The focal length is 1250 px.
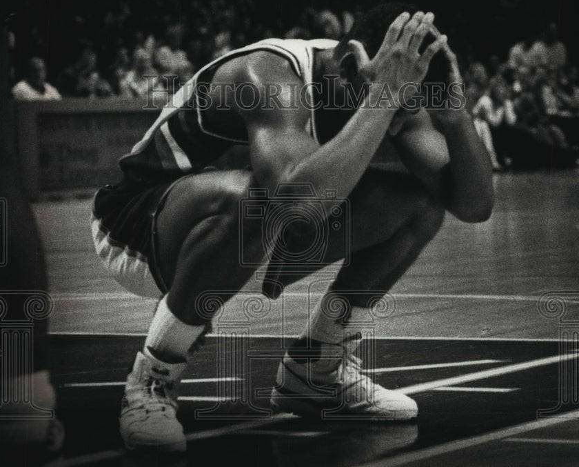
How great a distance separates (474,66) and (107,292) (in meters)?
4.75

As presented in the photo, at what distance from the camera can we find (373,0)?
5725 millimetres

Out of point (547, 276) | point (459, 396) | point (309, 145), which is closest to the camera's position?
point (309, 145)

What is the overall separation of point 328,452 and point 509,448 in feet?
1.35

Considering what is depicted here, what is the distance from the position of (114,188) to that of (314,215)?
696 mm

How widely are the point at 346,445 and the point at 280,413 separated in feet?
1.27

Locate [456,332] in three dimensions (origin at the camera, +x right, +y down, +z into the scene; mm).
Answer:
(603, 358, 4514)

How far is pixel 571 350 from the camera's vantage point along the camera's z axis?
13.7 feet

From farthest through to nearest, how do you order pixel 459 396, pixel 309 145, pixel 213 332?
pixel 213 332
pixel 459 396
pixel 309 145

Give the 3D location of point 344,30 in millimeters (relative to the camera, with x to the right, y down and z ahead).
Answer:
(276, -1020, 6311)

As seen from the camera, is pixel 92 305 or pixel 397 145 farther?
pixel 92 305

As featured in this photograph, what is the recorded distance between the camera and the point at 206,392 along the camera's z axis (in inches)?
136

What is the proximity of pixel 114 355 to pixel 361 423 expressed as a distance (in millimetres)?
1095

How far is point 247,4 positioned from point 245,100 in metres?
3.07

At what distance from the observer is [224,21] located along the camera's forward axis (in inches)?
262

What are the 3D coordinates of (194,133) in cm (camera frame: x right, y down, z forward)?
(-24, -25, 313)

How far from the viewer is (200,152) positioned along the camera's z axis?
3.18 meters

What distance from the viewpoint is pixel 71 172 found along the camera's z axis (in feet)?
27.8

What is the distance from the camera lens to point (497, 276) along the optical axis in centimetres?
604

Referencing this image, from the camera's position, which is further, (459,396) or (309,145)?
(459,396)

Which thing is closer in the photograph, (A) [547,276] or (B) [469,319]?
(B) [469,319]

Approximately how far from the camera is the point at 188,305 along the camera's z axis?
294 centimetres

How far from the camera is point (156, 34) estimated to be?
341 inches
